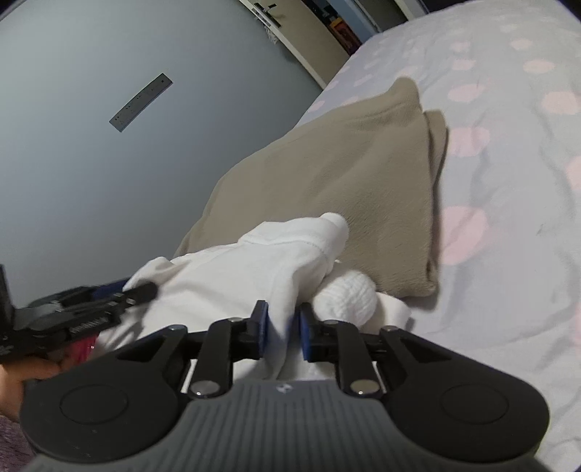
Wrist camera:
1. Between the point at <198, 150> and the point at <423, 149>, which is further from where the shot was taken?
point at <198, 150>
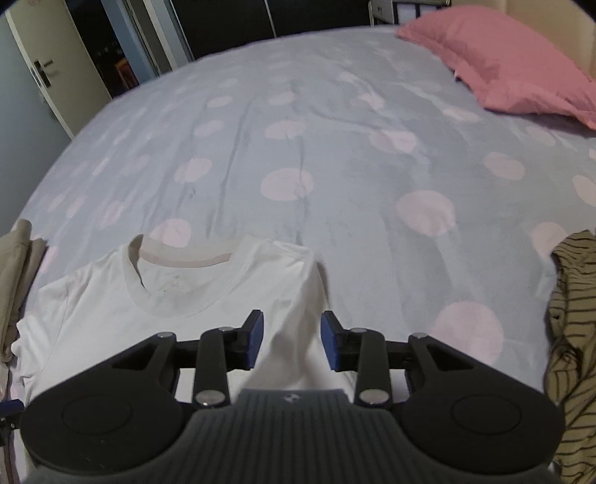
2. Between the point at <243, 35> and the point at <141, 325>, which is further from where the shot was taken?
point at <243, 35>
